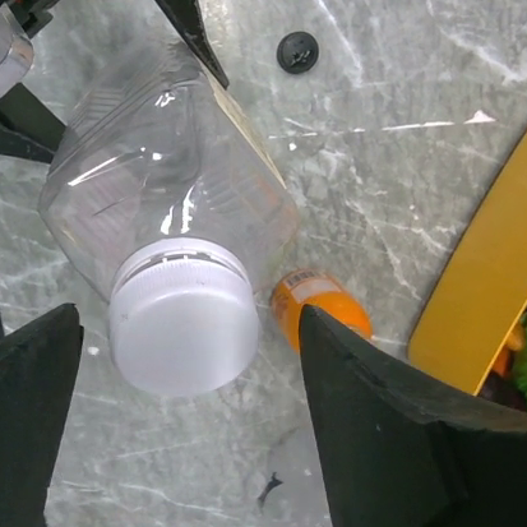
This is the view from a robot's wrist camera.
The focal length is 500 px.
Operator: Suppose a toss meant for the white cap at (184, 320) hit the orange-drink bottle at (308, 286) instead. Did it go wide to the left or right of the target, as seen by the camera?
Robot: Right.
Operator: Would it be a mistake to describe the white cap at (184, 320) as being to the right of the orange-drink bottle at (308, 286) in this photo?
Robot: Yes.
